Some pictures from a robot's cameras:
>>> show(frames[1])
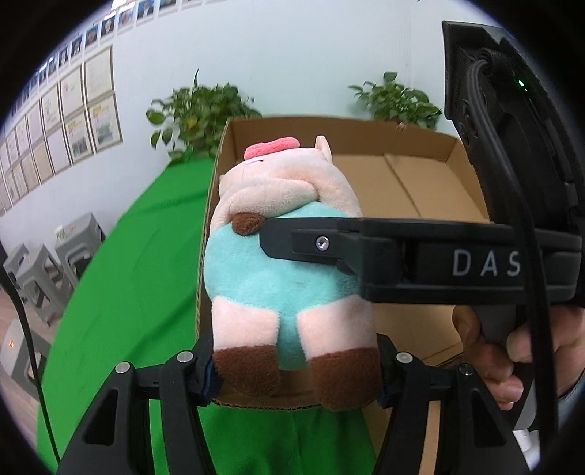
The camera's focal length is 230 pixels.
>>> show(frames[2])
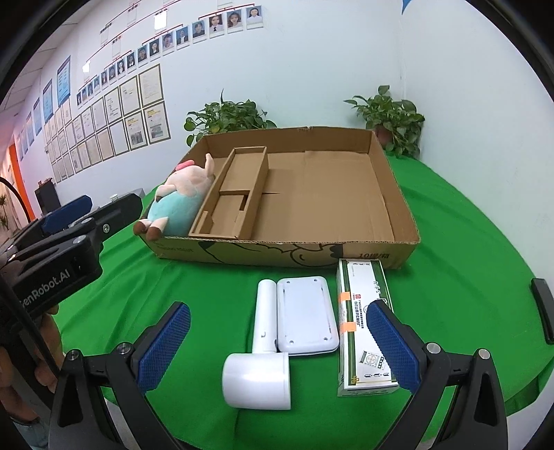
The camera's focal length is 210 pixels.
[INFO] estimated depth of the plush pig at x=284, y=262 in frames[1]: 8.5 cm
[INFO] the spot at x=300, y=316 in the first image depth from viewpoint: 8.2 cm
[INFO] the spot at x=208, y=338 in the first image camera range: 9.2 cm
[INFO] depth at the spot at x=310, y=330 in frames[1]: 7.9 cm
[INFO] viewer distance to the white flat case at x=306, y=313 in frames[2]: 21.2 cm
